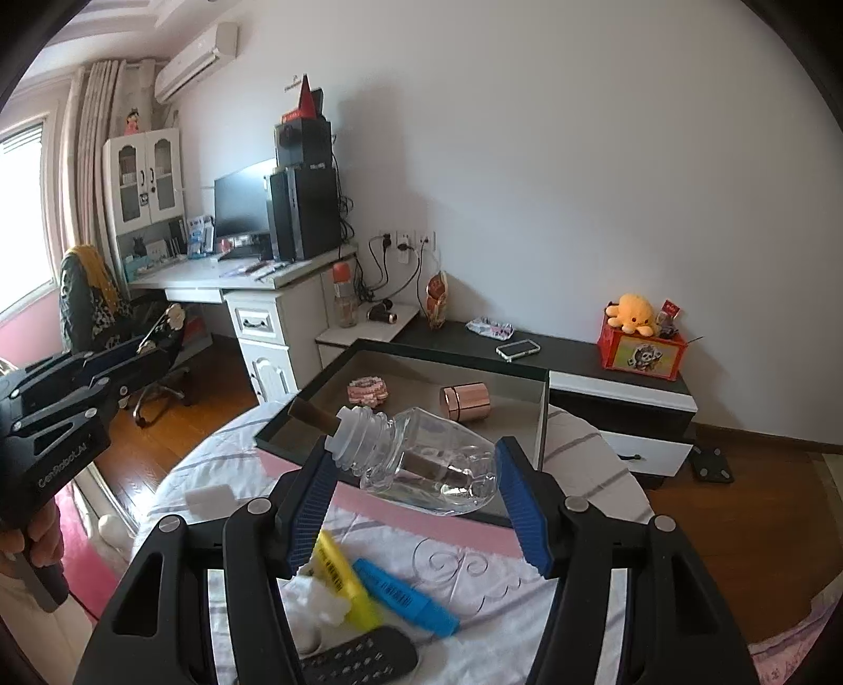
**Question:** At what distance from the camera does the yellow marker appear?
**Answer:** 21.1 centimeters

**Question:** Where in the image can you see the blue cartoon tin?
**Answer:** The camera can't see the blue cartoon tin from here.

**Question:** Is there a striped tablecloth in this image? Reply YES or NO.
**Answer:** YES

